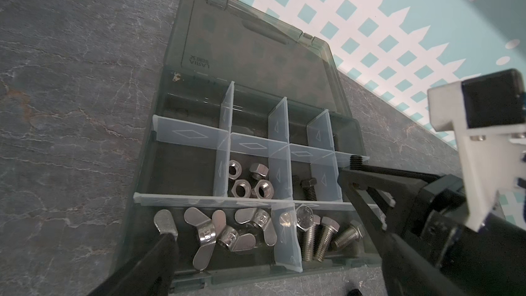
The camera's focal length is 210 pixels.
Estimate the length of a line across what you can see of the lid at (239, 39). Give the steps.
Actual size ~ 30.4 cm
Opposite edges: (174, 22), (334, 64)
Size in the image = sqrt((334 - 174)**2 + (64 - 22)**2) = 165 px
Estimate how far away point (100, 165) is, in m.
0.203
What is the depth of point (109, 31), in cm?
25.9
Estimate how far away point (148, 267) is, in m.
0.081
